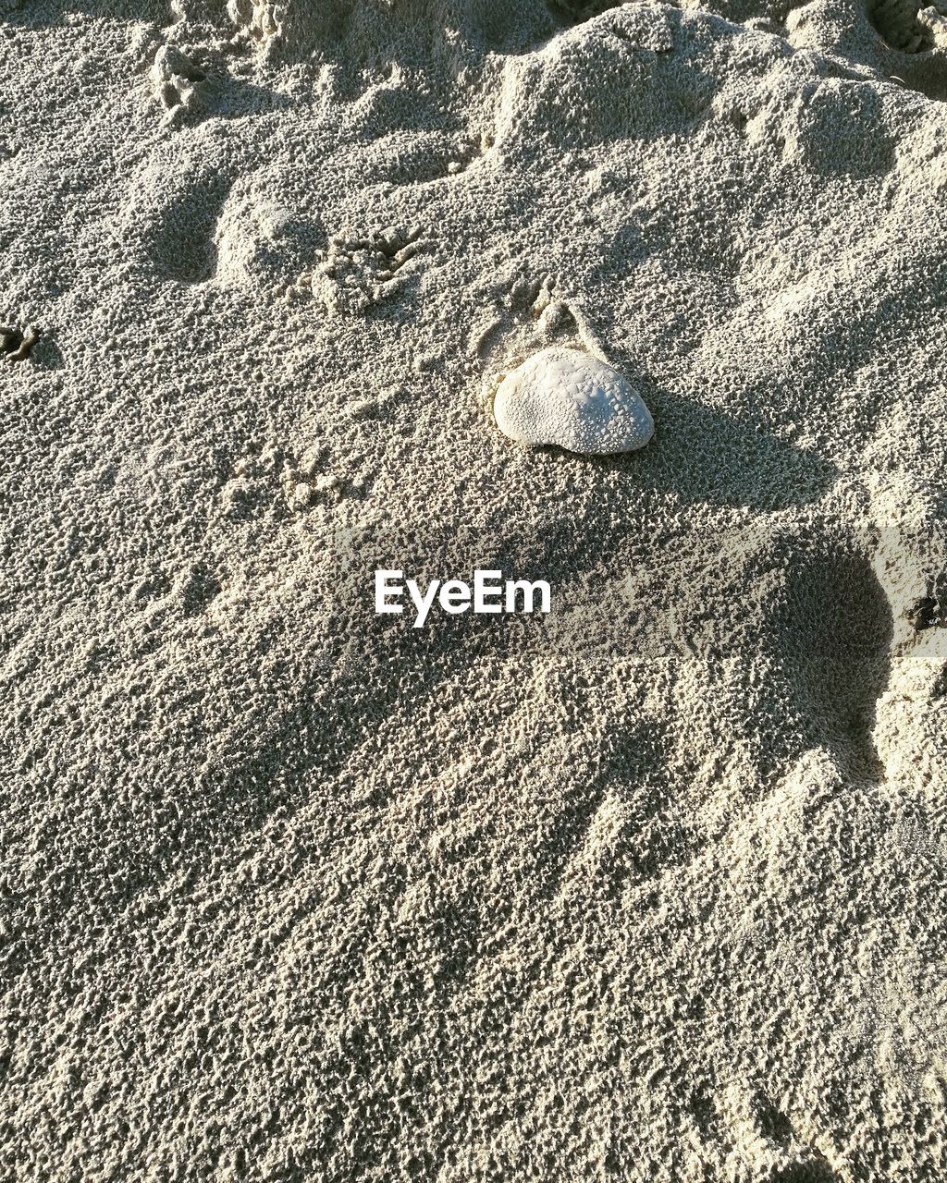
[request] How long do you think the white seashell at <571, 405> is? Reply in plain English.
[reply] Taking its longest dimension, the white seashell at <571, 405> measures about 0.062 m.
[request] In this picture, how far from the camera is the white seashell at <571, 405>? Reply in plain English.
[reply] The range from the camera to the white seashell at <571, 405> is 0.486 m.
